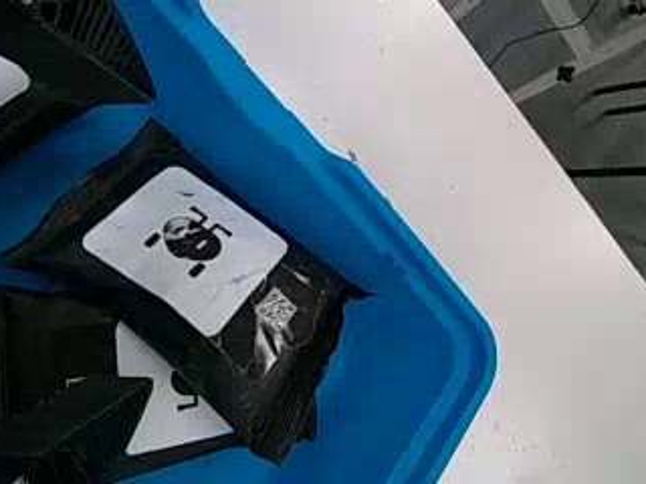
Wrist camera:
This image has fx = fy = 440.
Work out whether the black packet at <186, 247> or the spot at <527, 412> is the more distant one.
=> the spot at <527, 412>
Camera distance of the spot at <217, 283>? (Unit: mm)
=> 173 mm
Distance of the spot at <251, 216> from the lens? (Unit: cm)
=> 19.7 cm
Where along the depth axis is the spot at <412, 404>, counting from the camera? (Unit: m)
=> 0.200 m
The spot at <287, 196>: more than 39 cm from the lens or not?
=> nope
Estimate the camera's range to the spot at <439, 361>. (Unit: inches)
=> 8.1 in
